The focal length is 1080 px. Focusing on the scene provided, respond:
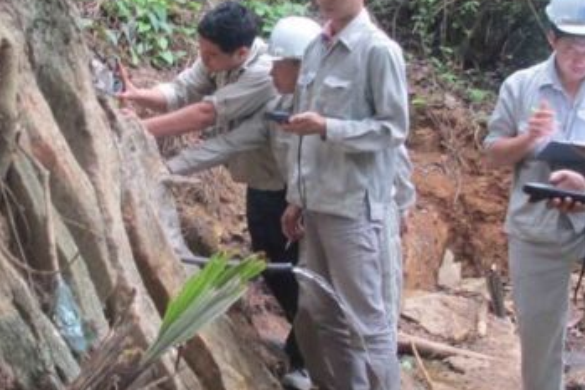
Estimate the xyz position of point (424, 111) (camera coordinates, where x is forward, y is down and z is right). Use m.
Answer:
(9.62, -0.75, 1.18)

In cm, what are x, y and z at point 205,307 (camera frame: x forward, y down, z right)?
(296, 31, -24)

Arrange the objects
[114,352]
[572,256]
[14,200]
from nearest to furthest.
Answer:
[114,352] → [14,200] → [572,256]

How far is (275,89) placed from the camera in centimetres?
528

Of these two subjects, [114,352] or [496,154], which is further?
[496,154]

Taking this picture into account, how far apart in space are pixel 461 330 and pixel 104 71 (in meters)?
3.27

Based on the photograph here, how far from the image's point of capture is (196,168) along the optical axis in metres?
5.37

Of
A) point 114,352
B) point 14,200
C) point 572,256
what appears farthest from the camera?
point 572,256

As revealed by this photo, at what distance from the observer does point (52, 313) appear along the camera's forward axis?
3460 mm

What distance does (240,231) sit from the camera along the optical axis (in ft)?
22.6

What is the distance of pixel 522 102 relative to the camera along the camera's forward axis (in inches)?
190

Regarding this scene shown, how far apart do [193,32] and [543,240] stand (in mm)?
4098

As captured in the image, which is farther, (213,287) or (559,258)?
(559,258)

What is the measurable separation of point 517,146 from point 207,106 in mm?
1499

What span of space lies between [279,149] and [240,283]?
226cm

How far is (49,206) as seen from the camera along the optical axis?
11.9 feet

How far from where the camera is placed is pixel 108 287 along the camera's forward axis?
395 cm

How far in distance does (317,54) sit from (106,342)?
2.16 m

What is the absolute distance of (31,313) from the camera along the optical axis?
10.6 ft

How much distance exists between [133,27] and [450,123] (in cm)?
335

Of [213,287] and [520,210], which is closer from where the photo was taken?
[213,287]

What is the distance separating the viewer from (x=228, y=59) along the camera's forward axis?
17.2 feet

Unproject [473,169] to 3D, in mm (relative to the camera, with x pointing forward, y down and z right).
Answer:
(9511, -221, 1588)
